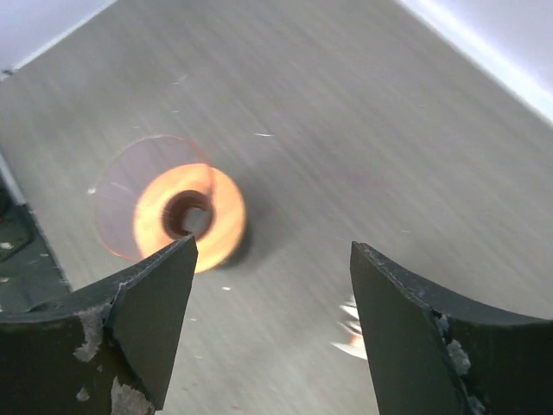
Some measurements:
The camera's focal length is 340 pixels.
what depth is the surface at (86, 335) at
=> 67 millimeters.
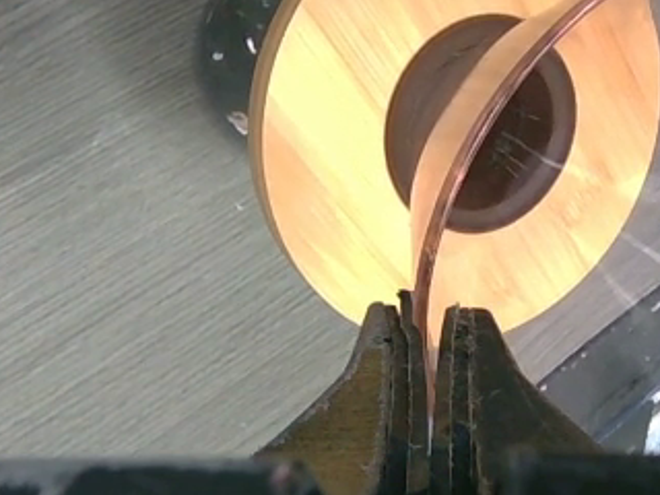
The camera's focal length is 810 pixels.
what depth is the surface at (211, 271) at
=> 345 millimeters.
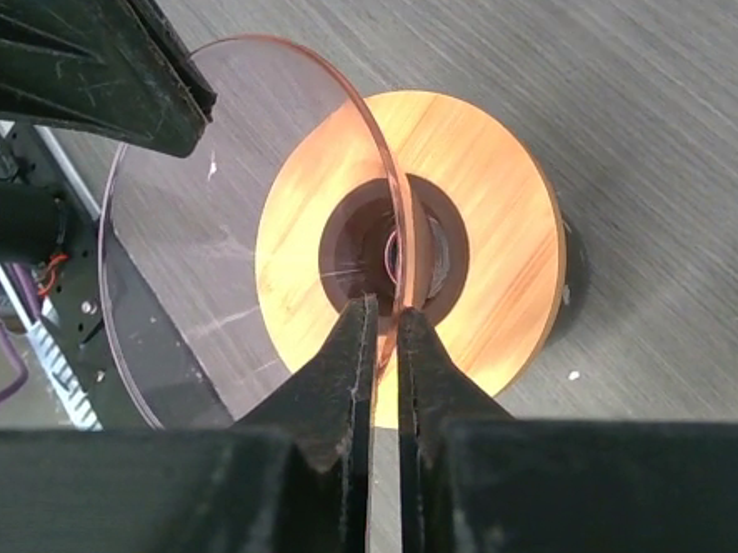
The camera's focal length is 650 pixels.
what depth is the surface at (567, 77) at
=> 339 millimeters.
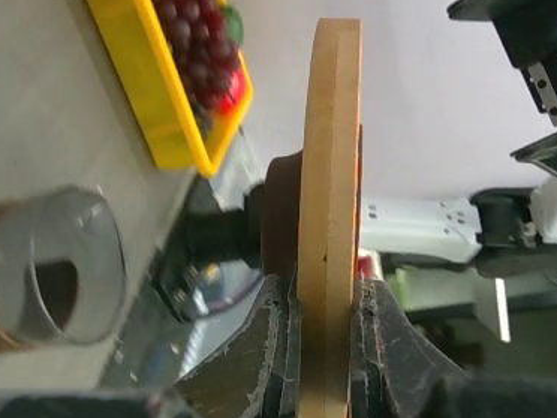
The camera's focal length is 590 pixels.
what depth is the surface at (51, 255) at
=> 254 millimeters.
